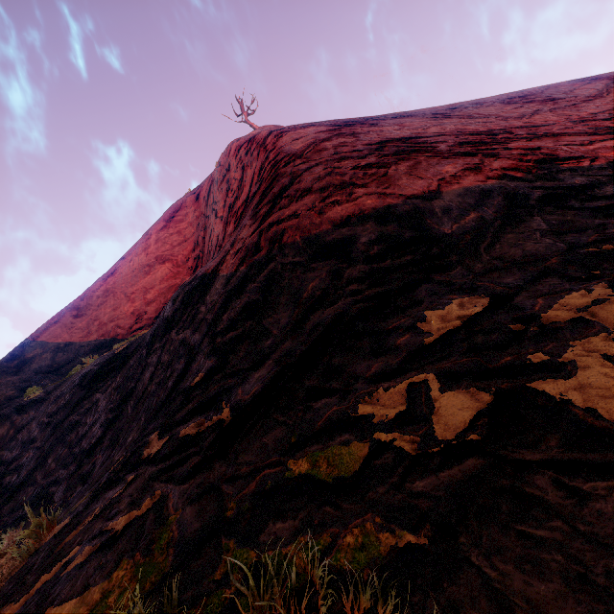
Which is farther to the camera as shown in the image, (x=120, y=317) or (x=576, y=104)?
(x=120, y=317)

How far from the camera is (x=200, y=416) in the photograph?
3.38 m

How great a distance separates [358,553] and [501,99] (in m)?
14.0

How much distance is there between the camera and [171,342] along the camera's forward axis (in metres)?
6.15

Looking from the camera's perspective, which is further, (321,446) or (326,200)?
(326,200)

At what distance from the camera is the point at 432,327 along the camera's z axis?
2.52 m

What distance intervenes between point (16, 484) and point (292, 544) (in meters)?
9.72

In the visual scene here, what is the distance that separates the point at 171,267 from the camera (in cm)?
1351

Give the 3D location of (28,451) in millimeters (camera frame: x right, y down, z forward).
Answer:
(-7702, 3990, 8484)

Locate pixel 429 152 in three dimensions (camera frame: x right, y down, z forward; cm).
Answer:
(222, -282, 558)

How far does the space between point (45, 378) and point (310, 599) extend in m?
15.4

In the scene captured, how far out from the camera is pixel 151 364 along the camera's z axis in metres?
6.61

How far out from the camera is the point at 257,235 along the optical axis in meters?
5.47

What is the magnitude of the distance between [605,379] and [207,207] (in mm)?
13567

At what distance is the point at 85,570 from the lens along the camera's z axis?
2.25 m

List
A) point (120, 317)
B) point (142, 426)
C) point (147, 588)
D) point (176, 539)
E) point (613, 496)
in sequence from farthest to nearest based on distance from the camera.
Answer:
point (120, 317)
point (142, 426)
point (176, 539)
point (147, 588)
point (613, 496)

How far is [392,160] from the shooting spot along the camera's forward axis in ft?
17.9

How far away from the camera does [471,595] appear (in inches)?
42.0

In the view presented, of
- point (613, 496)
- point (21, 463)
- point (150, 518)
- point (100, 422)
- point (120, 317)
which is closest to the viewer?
point (613, 496)

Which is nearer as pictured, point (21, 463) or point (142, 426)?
point (142, 426)

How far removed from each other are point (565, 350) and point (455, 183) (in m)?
3.46

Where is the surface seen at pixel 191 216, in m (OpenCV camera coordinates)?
(-5.40, -4.23, 14.33)

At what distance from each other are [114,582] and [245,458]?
1.05 metres
